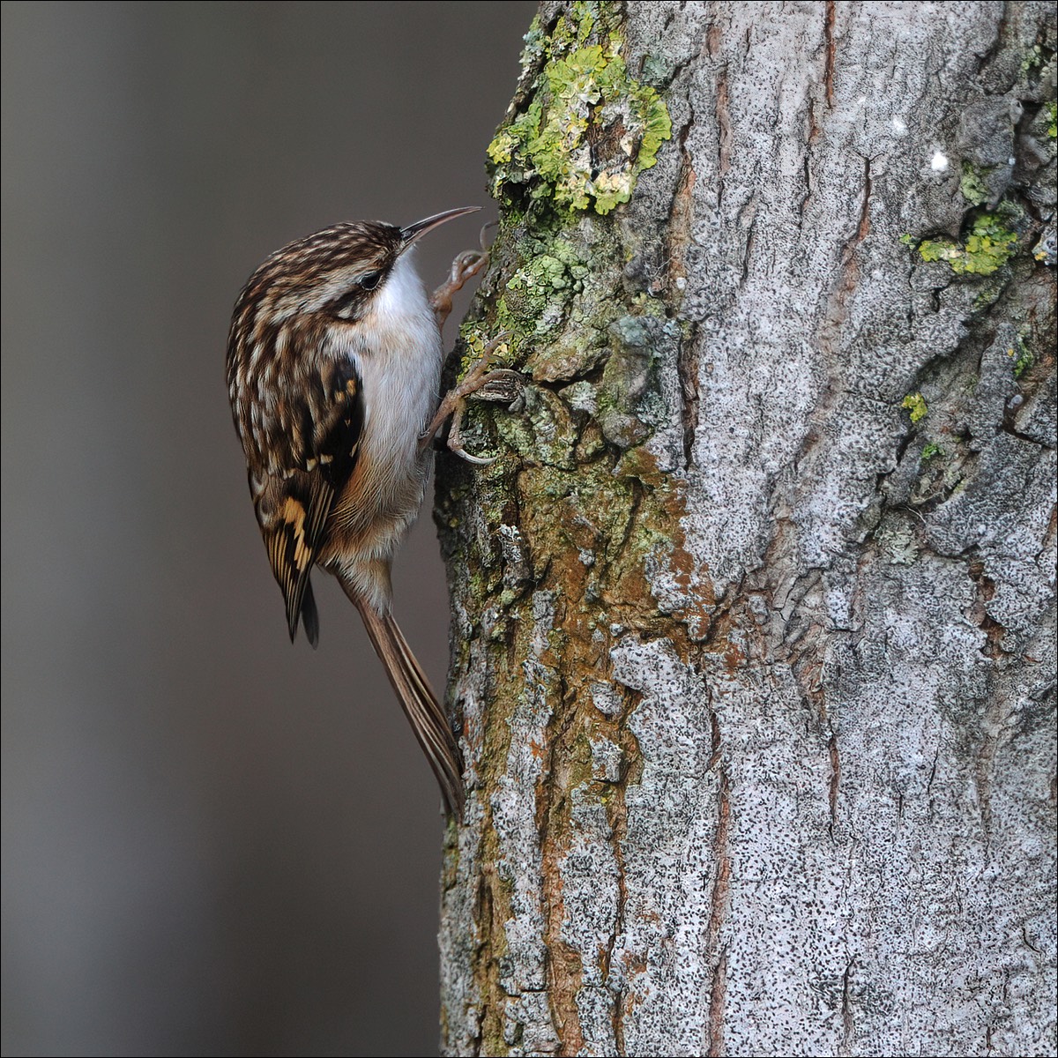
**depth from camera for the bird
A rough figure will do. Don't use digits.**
twenty-eight centimetres

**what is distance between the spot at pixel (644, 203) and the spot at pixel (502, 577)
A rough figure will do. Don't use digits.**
six centimetres

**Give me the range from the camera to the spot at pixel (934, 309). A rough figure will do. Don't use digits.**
twenty centimetres

